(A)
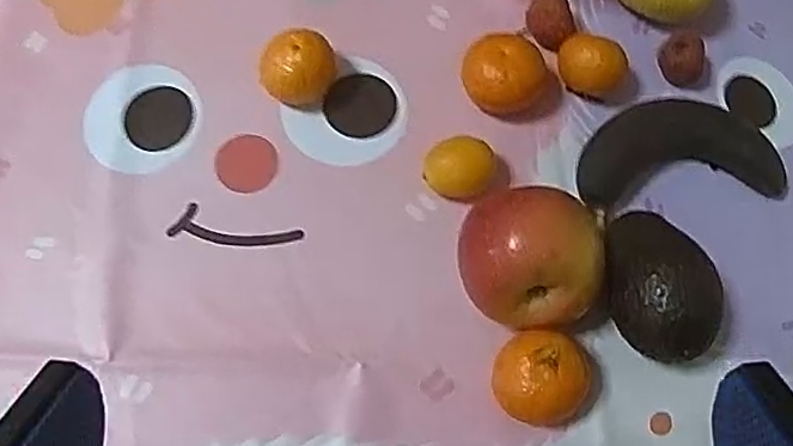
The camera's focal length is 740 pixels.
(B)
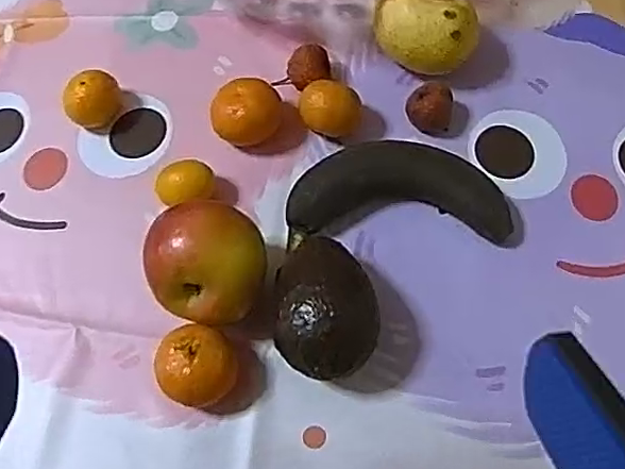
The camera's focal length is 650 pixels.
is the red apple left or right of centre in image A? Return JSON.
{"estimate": "right"}
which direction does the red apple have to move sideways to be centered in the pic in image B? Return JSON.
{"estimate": "right"}
